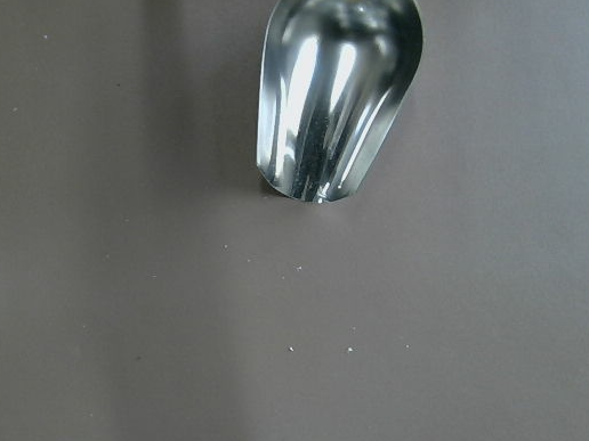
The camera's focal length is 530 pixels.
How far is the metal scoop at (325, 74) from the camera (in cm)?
32.6
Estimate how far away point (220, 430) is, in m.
0.361
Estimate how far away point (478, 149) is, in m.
0.354
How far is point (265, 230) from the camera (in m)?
0.363
